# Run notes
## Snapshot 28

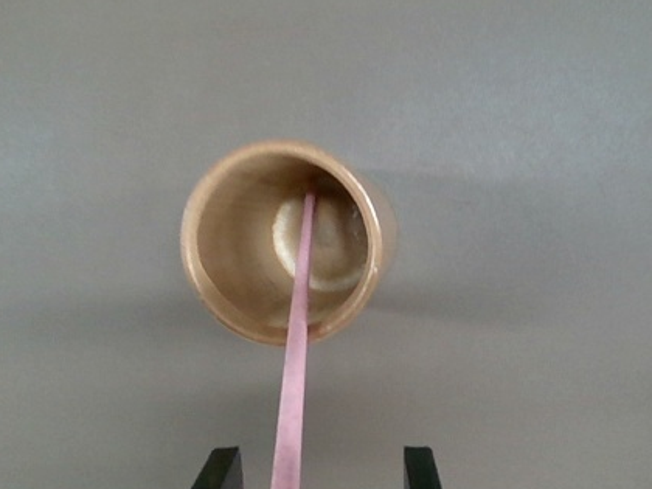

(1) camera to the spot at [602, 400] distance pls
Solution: 34.0 centimeters
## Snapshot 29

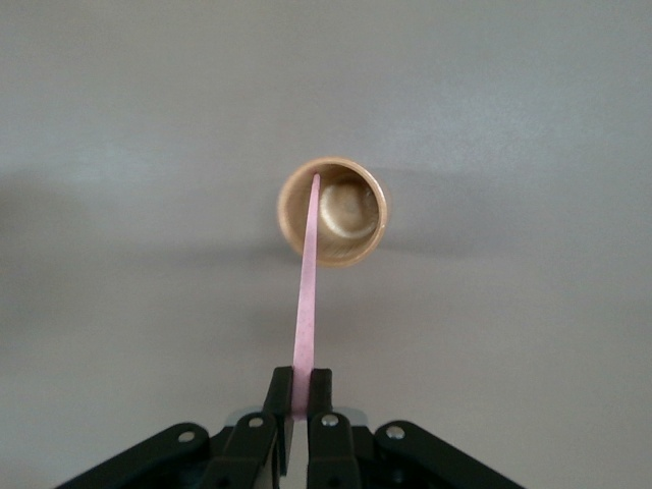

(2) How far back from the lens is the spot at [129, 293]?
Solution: 47.6 centimeters
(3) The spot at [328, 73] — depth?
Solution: 39.5 centimeters
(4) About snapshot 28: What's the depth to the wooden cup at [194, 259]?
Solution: 25.9 centimeters
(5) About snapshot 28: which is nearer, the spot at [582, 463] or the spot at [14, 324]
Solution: the spot at [582, 463]
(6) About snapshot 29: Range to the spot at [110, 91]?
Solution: 44.1 centimeters
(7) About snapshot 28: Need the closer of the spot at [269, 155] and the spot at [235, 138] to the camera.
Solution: the spot at [269, 155]
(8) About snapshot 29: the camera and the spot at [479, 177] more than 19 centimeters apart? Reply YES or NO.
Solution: YES
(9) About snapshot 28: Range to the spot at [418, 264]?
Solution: 35.4 centimeters
